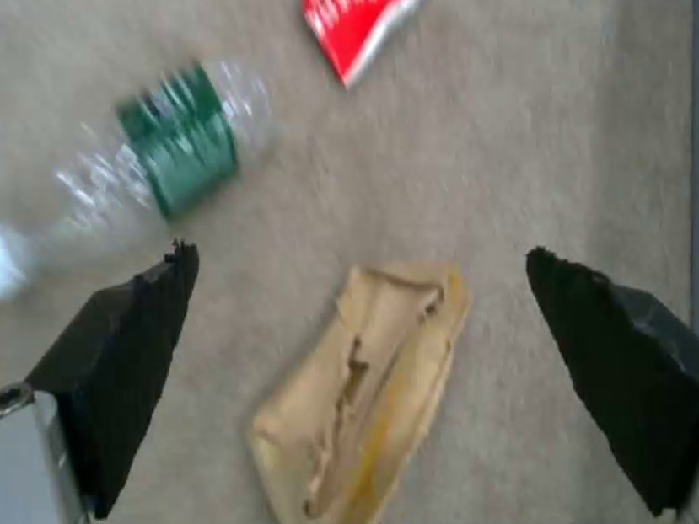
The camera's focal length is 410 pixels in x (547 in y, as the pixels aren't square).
**Question:** Judge whether point (196, 369) lies more than 0.5 metres away from the camera. (yes/no)
**Answer:** No

**Question:** For this photo, is the bottle at (137, 164) or the tan paper bag at (365, 387) closer to the camera?
**Answer:** bottle

**Question:** Find the real distance, not the image one, between the bottle at (137, 164) and point (36, 306). (in meters)
**Answer:** 0.091

